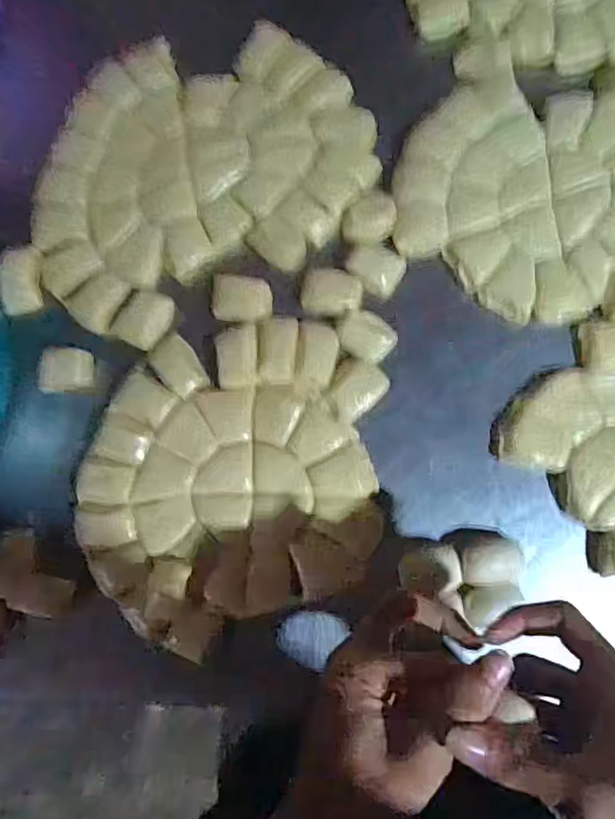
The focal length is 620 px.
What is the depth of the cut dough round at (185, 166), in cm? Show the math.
Edge pixels: (40, 282), (373, 116)
Real size ≈ 28.2 cm
Size in pixels = √((373 - 40)² + (282 - 116)²) = 372 px
Distance = focal length × real size / size in pixels = 620 × 28.2 / 372 = 47.0 cm
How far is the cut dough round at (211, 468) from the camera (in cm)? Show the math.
Edge pixels: (177, 335), (177, 654)
Real size ≈ 23.0 cm
Size in pixels = 654 - 335 = 319 px
Distance = focal length × real size / size in pixels = 620 × 23.0 / 319 = 44.7 cm
